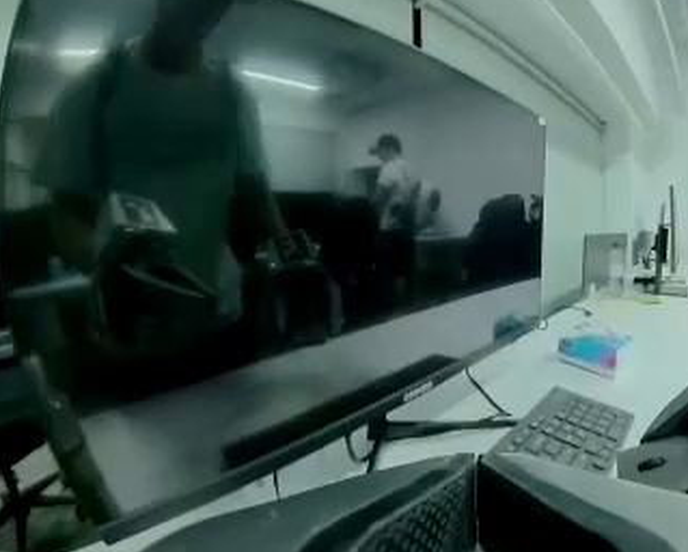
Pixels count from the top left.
Along the optical axis, point (482, 128) is offset behind point (229, 488) by 12.1 centimeters.
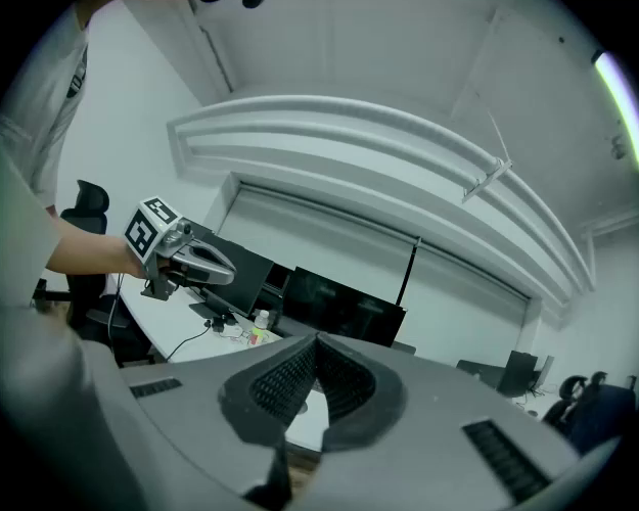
Along the optical axis, point (341, 212) is offset behind point (355, 161) by 26.6 centimeters.
